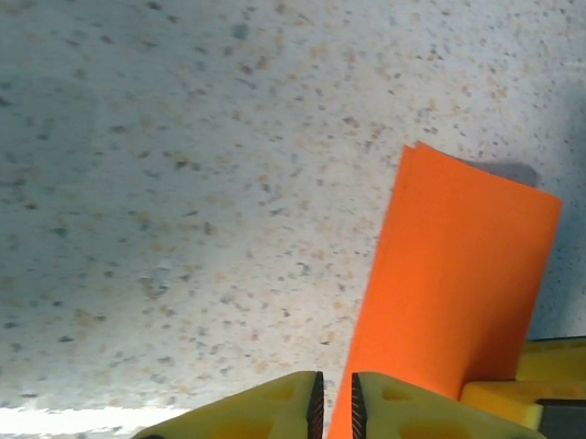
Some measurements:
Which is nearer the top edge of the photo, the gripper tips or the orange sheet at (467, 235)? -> the orange sheet at (467, 235)
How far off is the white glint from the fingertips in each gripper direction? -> 79 mm left / 11 mm down / 0 mm back
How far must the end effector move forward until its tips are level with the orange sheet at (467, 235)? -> around 91 mm
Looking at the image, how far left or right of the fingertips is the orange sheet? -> 53 mm right
